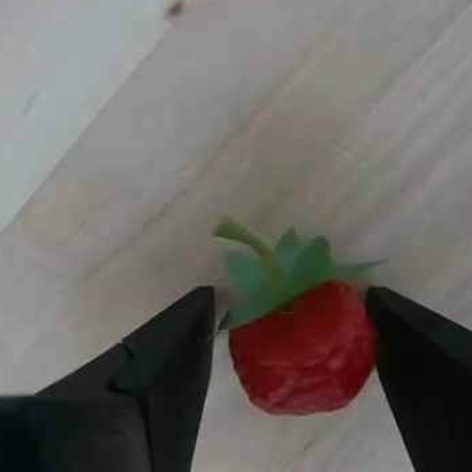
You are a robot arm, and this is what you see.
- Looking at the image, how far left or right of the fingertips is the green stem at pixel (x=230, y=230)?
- 1.6 cm to the left
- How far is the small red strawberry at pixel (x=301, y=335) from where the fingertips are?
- 2.2 cm
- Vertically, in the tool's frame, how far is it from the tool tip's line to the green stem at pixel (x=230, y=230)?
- 2.0 cm up
